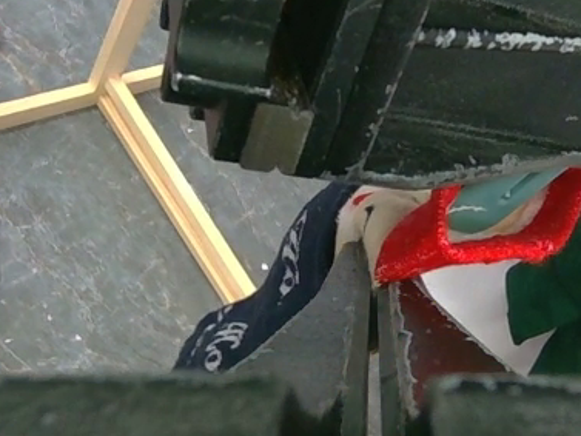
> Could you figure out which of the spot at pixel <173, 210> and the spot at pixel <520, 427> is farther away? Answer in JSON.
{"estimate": "spot at pixel <173, 210>"}
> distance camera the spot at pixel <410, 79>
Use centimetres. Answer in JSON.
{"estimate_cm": 9.2}
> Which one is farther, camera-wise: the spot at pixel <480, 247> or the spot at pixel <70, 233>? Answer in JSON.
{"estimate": "spot at pixel <70, 233>"}
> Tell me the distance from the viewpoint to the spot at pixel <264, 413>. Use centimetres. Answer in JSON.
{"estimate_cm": 3.5}
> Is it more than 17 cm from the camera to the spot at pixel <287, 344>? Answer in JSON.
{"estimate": false}
